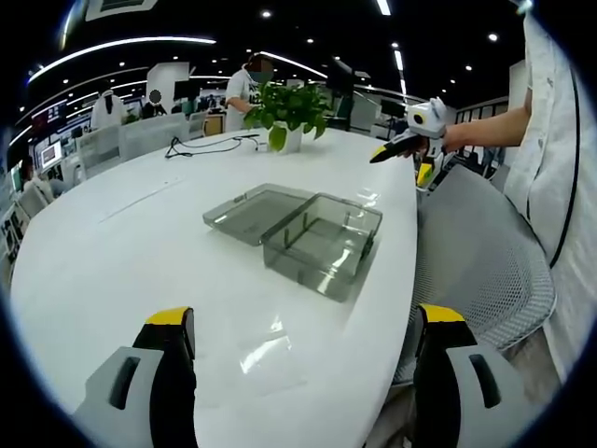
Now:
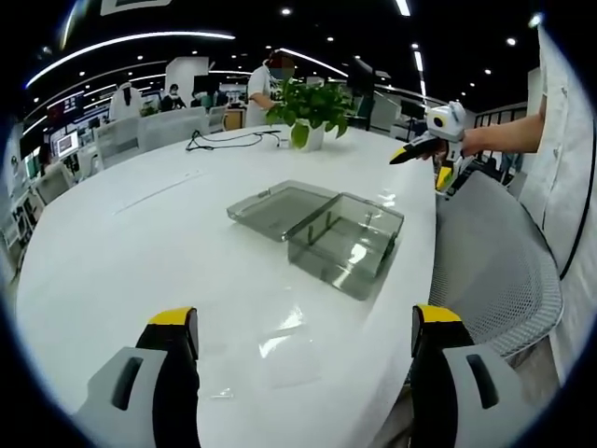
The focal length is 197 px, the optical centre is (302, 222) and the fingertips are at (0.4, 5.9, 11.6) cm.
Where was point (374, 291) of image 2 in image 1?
[353, 292]
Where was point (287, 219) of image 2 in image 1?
[263, 223]
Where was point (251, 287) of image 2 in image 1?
[228, 294]
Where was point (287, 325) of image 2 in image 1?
[266, 331]
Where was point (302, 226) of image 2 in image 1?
[278, 229]
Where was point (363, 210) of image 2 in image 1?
[341, 210]
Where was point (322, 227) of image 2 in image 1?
[299, 229]
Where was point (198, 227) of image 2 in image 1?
[176, 234]
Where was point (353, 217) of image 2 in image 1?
[330, 218]
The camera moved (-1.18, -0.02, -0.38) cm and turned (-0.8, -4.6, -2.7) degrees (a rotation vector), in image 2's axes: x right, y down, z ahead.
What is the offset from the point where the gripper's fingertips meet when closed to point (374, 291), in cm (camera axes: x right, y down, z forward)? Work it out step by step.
In image 1: (353, 292)
Lens distortion: small
Corrected for the turn = (353, 292) rotated by (0.8, 4.6, 2.7) degrees = (367, 293)
Disparity in x = 367 − 374 = -7 px, too small to triangulate
Estimated depth ≈ 21.8 cm
Right of the camera ≈ 8.7 cm
Down from the camera ≈ 8.4 cm
Offset = (right, down, depth) − fingertips = (8.7, 8.4, 21.8) − (0.4, 5.9, 11.6) = (8.3, 2.5, 10.2) cm
Between the fingers? no
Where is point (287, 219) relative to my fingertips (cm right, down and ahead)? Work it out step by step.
In image 1: (263, 223)
Lens distortion: small
Corrected for the turn = (263, 223) rotated by (0.8, 4.6, 2.7) degrees = (279, 219)
Disparity in x = 279 − 287 = -8 px, too small to triangulate
Estimated depth ≈ 28.1 cm
Right of the camera = (x − centre x) × depth / focal length = (287 − 302) × 28.1 / 197 = -2.1 cm
Down from the camera = (y − centre y) × depth / focal length = (219 − 222) × 28.1 / 197 = -0.4 cm
Offset = (right, down, depth) − fingertips = (-2.1, -0.4, 28.1) − (0.4, 5.9, 11.6) = (-2.5, -6.3, 16.5) cm
Between the fingers? no
